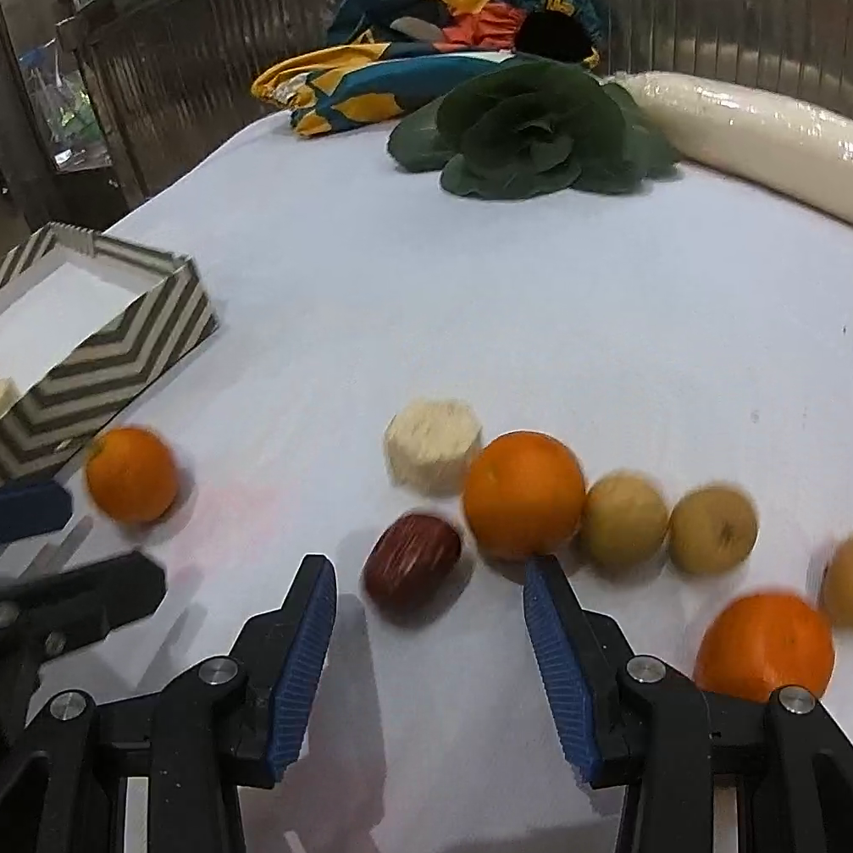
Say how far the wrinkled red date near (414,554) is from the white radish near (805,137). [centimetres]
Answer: roughly 32.9 cm
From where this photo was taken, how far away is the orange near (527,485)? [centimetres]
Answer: That's 11.5 cm.
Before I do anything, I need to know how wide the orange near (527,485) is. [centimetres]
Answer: Just about 2.9 cm.
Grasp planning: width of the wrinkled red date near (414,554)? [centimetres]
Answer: Best guess: 2.5 cm.
